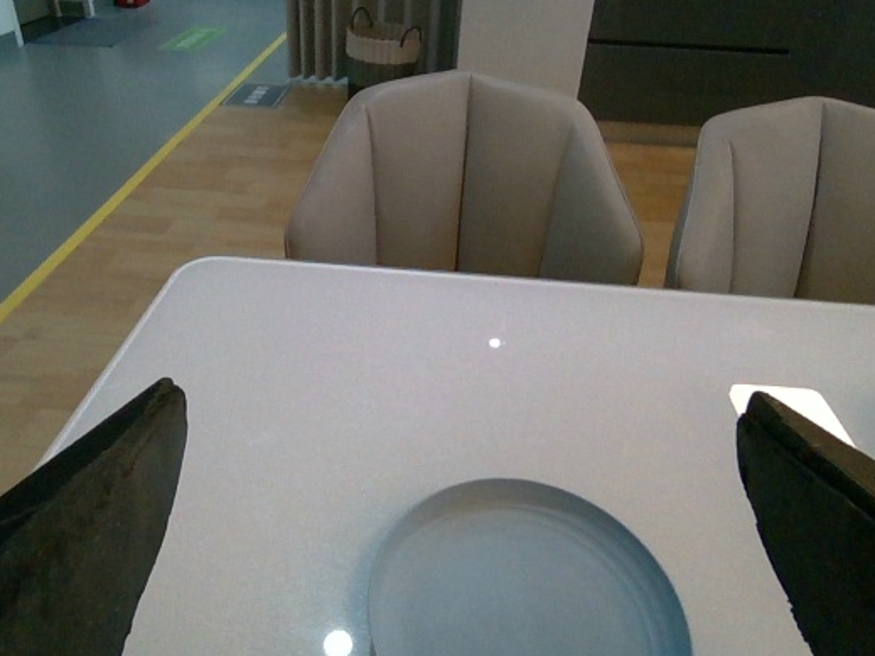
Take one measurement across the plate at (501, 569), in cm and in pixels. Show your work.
True size ≈ 19.6 cm
Edges: (373, 569), (661, 569)
Size in the image = 661 − 373 = 288 px
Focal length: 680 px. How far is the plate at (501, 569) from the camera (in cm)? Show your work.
Distance = focal length × true size / size in the image = 680 × 19.6 / 288 = 46.3 cm
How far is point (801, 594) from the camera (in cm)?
8.5
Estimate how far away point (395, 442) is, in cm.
58.6
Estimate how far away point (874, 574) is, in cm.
7.4
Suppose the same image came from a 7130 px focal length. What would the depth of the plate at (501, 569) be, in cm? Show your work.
Distance = focal length × true size / size in the image = 7130 × 19.6 / 288 = 485.2 cm
